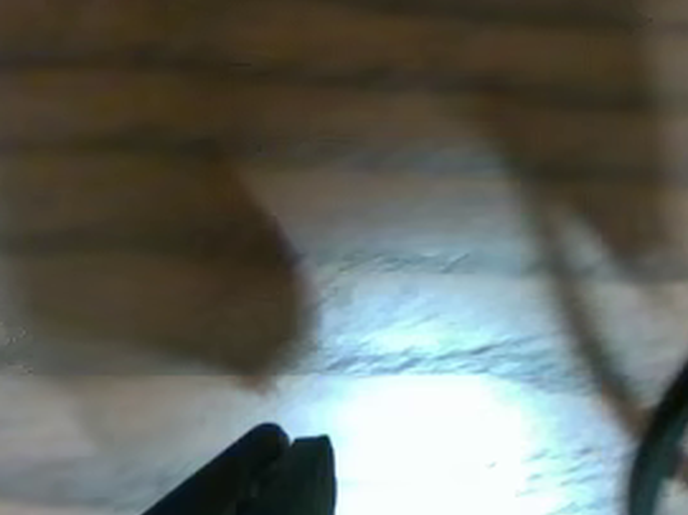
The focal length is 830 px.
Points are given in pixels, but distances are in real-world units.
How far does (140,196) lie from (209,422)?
0.032 m

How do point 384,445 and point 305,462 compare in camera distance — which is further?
point 384,445

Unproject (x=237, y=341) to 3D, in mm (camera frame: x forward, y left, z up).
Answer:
(111, 13, -10)

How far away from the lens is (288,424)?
0.116 meters

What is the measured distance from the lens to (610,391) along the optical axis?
0.384ft

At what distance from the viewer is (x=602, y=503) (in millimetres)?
124

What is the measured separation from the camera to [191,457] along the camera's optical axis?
0.386 ft

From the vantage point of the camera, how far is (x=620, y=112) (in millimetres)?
102

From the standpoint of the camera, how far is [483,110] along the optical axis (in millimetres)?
101

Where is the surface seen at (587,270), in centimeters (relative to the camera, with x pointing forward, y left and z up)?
(11.0, -3.3, -0.2)

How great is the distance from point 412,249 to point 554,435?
36 mm

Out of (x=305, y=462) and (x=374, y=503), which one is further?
(x=374, y=503)

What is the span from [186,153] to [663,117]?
0.060 meters

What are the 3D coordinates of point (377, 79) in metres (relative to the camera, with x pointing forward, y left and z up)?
(0.099, -0.004, 0.021)

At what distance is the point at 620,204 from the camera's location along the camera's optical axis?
0.106 m

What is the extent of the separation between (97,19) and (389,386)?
2.28 inches

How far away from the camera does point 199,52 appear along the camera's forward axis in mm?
98

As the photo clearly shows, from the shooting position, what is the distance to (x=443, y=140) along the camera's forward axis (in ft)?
0.336

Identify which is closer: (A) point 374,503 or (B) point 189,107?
(B) point 189,107
